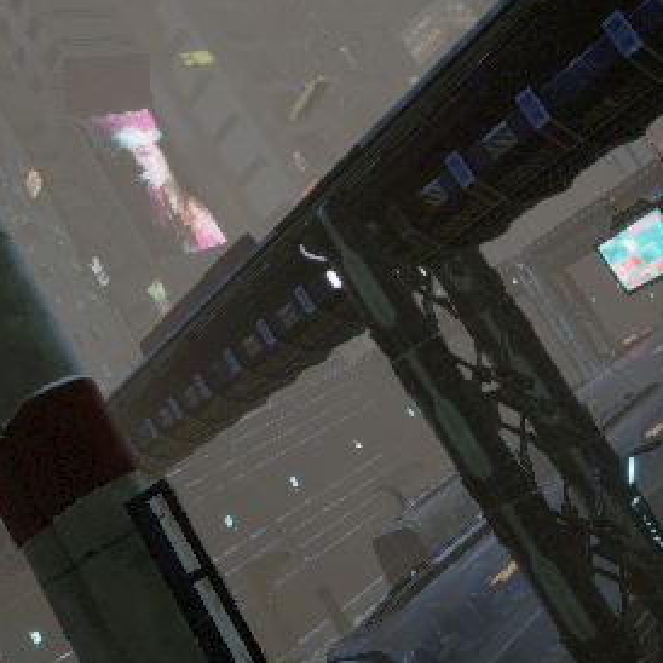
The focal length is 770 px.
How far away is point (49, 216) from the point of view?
58535mm

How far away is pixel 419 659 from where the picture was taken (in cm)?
1505

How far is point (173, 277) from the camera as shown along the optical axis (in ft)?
202

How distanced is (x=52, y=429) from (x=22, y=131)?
63592 millimetres

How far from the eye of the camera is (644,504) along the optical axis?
1479 cm

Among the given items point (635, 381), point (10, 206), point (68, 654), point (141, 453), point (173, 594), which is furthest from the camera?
point (10, 206)

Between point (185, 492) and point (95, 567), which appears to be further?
point (185, 492)

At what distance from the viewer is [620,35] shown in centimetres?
1054

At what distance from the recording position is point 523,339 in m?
15.5

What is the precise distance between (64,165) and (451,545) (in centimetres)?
5614

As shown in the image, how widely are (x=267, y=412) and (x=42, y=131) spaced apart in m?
35.6

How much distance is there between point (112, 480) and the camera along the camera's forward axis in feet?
23.6

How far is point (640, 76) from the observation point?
1090 centimetres

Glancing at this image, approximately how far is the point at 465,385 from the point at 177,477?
29659 millimetres

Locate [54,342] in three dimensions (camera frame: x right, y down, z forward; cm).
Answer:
(-285, 11, 753)

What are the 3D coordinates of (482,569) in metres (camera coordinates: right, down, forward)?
(3.37, 5.63, 18.76)

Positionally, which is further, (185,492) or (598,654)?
(185,492)

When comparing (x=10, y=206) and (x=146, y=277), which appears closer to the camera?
(x=10, y=206)

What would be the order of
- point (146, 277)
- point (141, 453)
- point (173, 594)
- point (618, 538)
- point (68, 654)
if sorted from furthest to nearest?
point (146, 277), point (68, 654), point (141, 453), point (618, 538), point (173, 594)

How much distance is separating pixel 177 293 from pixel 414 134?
49.3m

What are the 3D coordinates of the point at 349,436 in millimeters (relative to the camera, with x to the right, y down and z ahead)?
(789, 6815, 49963)

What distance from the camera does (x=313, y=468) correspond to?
154 ft

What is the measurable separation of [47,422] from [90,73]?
207ft
